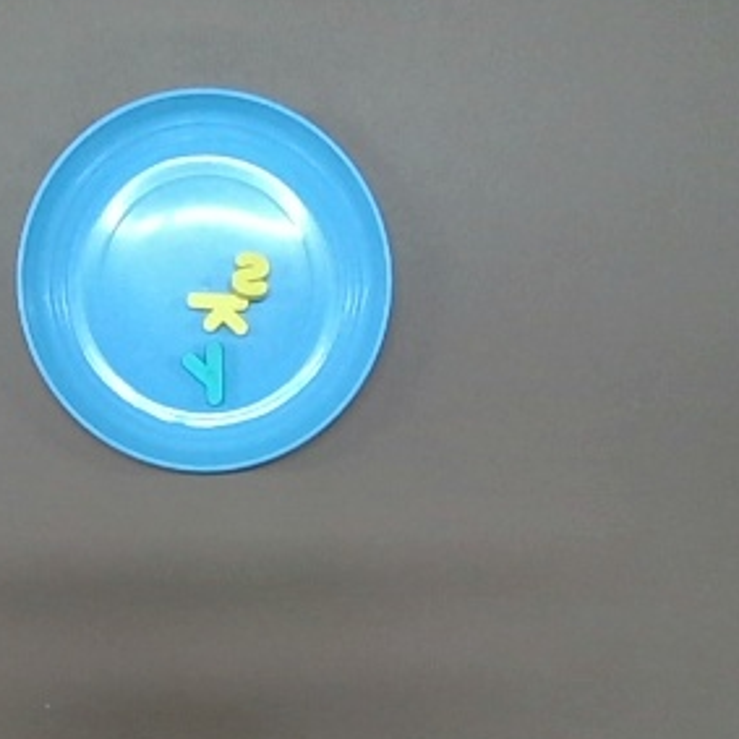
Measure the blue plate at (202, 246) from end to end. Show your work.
Actual size ~ 19.9 cm
Opposite edges: (204, 90), (204, 471)
Apparent size = 471 - 90 = 381 px
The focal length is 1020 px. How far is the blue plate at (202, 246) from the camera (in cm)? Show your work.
Distance from the camera = focal length * actual size / apparent size = 1020 * 19.9 / 381 = 53.3 cm
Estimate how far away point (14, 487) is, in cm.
57.7
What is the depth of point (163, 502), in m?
0.578
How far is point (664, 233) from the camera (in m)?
0.553
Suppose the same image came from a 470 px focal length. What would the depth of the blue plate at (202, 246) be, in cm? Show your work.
Distance from the camera = focal length * actual size / apparent size = 470 * 19.9 / 381 = 24.5 cm
